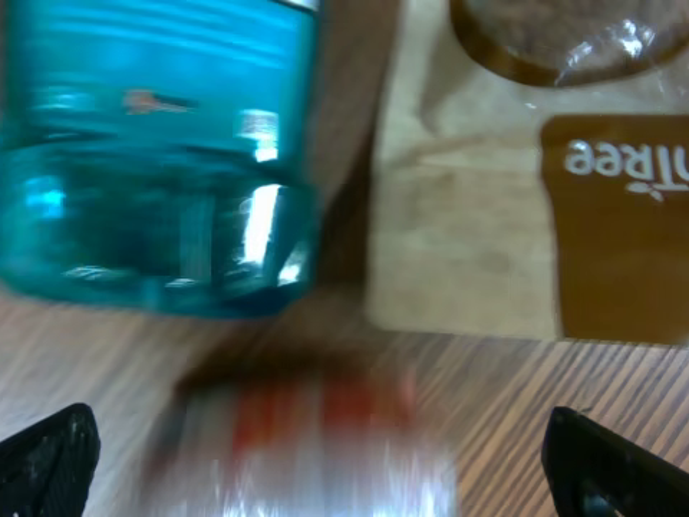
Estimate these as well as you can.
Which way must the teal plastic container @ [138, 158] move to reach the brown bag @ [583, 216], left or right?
Right.
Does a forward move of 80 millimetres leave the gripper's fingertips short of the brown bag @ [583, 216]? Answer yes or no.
No.
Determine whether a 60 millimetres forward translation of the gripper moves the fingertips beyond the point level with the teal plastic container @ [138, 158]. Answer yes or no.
Yes.
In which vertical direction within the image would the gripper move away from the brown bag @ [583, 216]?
Down.
